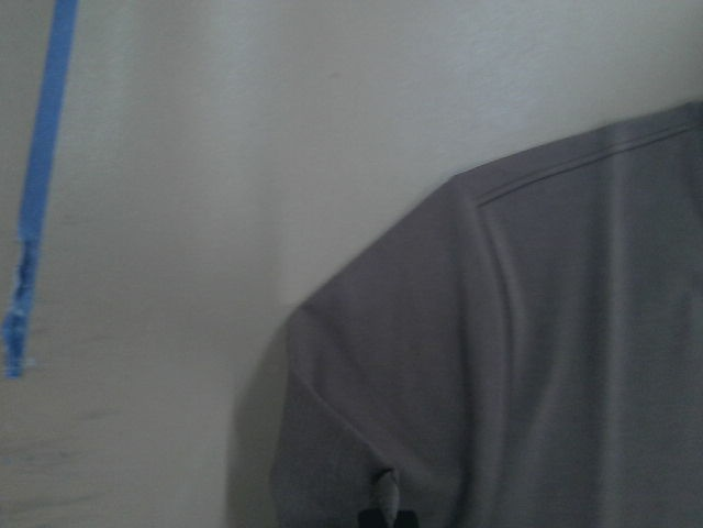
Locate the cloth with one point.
(526, 362)
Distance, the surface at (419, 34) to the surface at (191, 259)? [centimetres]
15.2 cm
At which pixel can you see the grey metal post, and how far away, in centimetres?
not in frame
